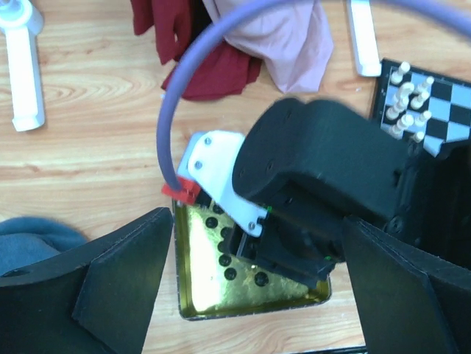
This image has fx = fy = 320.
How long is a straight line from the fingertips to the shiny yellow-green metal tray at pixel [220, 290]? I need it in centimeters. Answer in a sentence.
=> The gap from the gripper tips to the shiny yellow-green metal tray at pixel [220, 290] is around 27.4 centimeters.
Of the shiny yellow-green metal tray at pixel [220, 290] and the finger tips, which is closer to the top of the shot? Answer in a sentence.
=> The finger tips are nearer the top of the shot than the shiny yellow-green metal tray at pixel [220, 290].
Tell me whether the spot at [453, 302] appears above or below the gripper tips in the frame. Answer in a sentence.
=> In the frame, the spot at [453, 302] is below the gripper tips.
